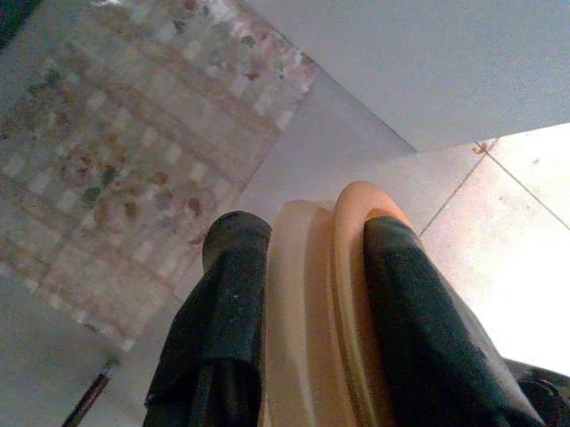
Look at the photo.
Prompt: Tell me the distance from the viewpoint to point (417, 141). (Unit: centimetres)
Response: Somewhere near 63.8cm.

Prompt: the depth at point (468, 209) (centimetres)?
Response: I'd say 69.4cm.

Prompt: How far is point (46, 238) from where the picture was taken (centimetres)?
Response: 64.4cm or so.

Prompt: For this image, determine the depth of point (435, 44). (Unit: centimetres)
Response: The depth is 37.7cm.

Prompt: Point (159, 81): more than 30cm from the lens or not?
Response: Yes.

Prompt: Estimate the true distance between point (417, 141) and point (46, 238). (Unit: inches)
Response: 26.9in

